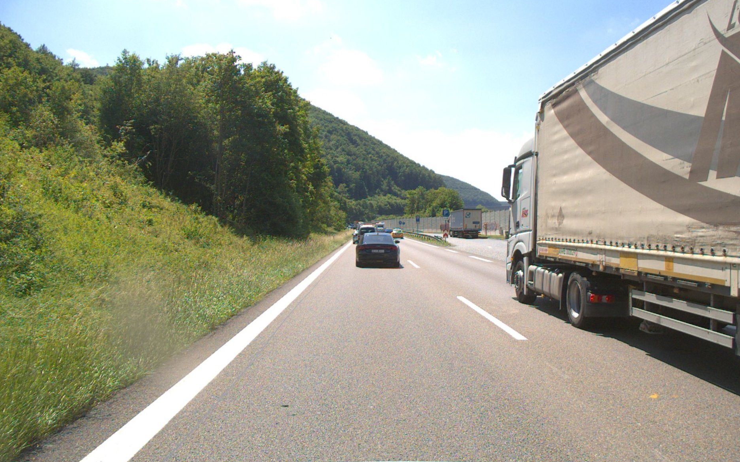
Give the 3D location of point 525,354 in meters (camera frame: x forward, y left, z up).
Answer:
(8.07, -1.97, -1.48)

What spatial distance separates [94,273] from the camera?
45.2 ft

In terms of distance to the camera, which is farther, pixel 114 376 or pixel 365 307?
pixel 365 307

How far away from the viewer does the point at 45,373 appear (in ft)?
17.3

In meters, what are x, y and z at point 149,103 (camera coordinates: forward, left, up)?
(47.76, 16.37, 9.06)

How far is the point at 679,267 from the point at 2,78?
3719 cm

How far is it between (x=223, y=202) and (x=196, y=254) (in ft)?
79.8

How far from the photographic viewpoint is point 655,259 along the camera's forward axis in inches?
305

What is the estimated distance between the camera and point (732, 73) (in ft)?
20.4

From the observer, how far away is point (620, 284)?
31.2 feet

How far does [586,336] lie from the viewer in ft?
31.5

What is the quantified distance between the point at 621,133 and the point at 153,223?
20.6 m

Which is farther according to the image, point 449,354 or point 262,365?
point 449,354

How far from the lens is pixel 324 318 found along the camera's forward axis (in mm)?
11215

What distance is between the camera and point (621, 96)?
878cm

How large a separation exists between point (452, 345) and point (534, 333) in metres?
1.78

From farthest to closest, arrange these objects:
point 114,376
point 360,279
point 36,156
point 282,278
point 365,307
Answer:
1. point 36,156
2. point 360,279
3. point 282,278
4. point 365,307
5. point 114,376

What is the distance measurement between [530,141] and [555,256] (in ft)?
10.4

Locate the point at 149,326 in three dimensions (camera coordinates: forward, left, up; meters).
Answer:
(7.63, 2.62, -1.08)

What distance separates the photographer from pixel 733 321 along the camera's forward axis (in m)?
6.14

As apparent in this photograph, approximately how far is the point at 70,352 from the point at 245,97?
41.8m

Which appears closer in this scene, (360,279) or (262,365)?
(262,365)

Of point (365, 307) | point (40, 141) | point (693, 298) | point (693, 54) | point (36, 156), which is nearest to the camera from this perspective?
point (693, 54)
